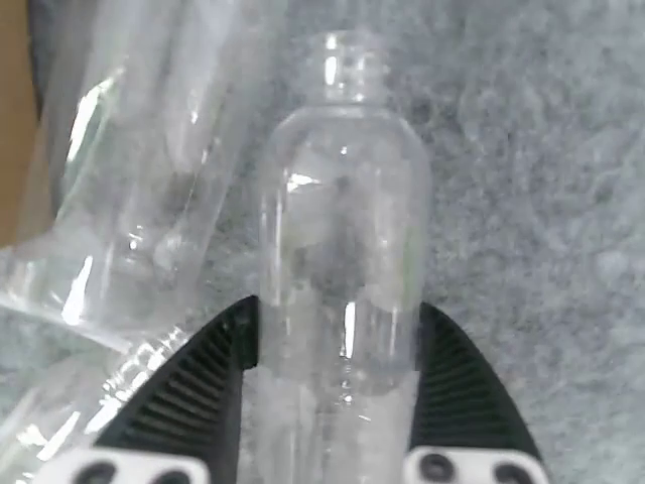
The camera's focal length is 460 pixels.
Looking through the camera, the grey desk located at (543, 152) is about 12.9 cm away.
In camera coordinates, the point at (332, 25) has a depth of 12.1 cm.
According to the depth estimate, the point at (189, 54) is 12.4 cm from the camera.
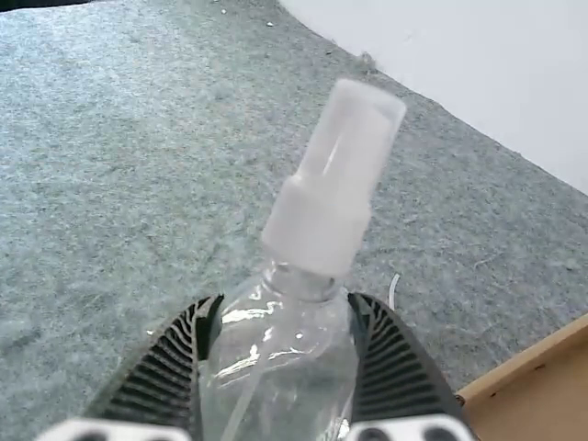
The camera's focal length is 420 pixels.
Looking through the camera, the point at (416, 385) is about 8.6 cm away.
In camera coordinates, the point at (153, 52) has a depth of 44.5 cm.
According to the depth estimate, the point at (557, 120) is 40.0 cm from the camera.
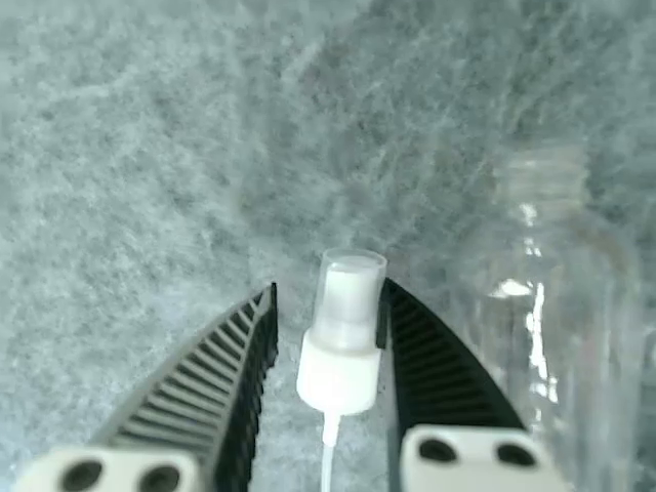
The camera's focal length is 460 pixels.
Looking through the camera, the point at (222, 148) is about 13.0 cm away.
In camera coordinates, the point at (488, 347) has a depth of 14.1 cm.
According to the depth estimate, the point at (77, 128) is 13.1 cm from the camera.
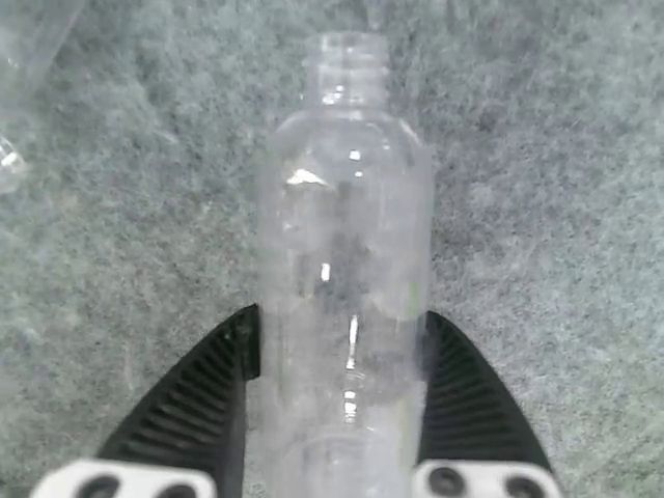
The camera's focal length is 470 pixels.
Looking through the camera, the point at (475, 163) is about 14.7 cm away.
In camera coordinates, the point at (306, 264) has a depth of 13.4 cm.
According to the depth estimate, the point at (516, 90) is 14.2 cm from the camera.
